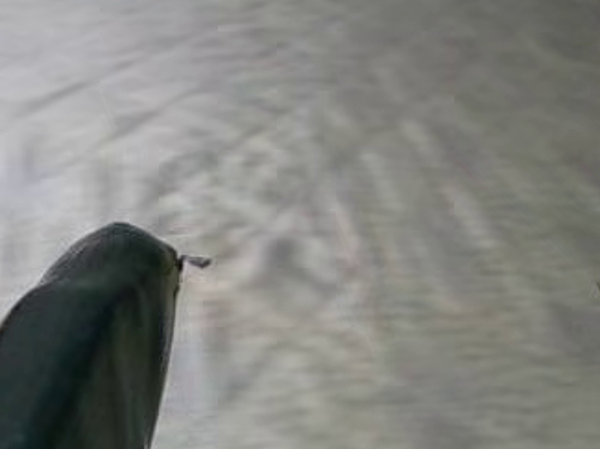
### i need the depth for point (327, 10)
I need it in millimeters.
About 1042 millimeters

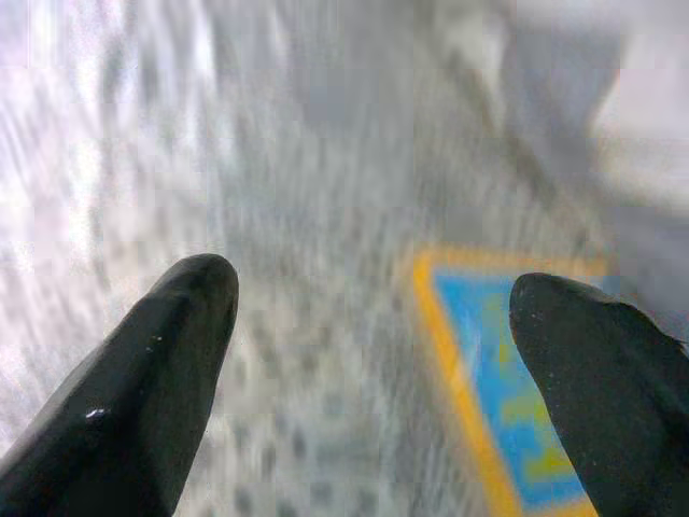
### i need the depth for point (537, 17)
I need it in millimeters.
About 388 millimeters

